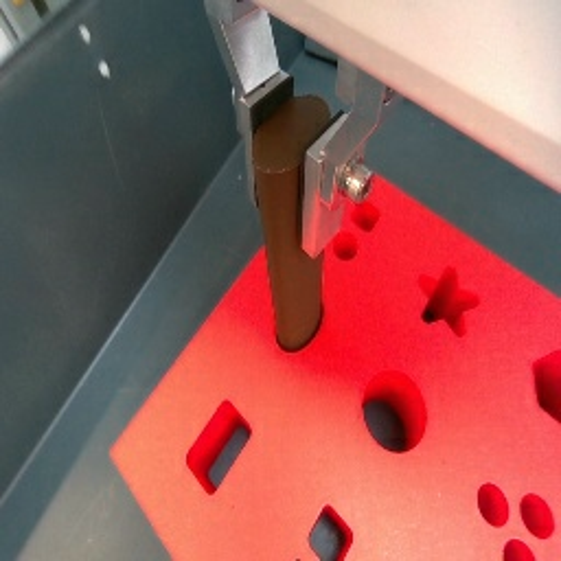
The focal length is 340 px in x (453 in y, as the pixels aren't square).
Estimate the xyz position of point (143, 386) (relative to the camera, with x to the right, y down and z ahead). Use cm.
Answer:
(-10.2, 6.2, 26.5)

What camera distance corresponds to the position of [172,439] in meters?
0.199

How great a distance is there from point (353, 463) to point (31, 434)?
23.4cm

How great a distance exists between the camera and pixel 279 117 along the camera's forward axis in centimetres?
12.7

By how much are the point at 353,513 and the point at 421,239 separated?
140 millimetres

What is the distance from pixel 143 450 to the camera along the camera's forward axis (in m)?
0.198

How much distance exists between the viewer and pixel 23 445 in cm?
24.8

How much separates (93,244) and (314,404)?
18.9cm

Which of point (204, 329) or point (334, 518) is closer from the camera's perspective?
point (334, 518)

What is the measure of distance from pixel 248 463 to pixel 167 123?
0.709 feet

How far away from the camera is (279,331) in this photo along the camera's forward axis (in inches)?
7.95

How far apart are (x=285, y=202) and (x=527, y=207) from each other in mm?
275

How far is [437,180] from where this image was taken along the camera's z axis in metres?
0.315

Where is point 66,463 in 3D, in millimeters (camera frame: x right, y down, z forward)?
(-152, 101, 248)

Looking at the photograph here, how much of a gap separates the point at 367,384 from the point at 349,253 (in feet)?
0.255

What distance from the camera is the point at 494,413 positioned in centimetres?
18.8

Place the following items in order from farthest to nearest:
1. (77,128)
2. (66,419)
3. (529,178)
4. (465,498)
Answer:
(529,178) → (66,419) → (77,128) → (465,498)

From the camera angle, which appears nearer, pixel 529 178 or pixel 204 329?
pixel 204 329

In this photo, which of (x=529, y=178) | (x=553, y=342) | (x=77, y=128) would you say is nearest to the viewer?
(x=553, y=342)

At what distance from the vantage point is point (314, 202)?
0.121 metres

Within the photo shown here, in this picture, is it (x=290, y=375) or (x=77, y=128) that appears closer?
(x=290, y=375)

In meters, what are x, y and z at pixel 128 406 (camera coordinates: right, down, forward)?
(-0.111, 0.072, 0.260)

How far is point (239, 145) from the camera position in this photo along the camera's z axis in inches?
14.04
